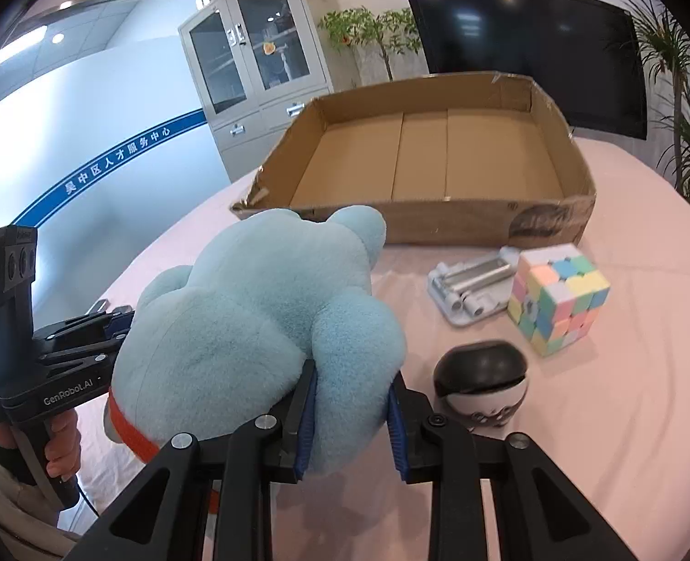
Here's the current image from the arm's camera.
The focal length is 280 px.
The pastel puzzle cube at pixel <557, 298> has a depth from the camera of 13.8 centimeters.
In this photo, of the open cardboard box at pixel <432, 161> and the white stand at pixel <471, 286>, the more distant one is the open cardboard box.
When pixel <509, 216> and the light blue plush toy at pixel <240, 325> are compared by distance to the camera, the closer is the light blue plush toy at pixel <240, 325>.
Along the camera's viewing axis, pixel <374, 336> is 10.3 centimeters out.
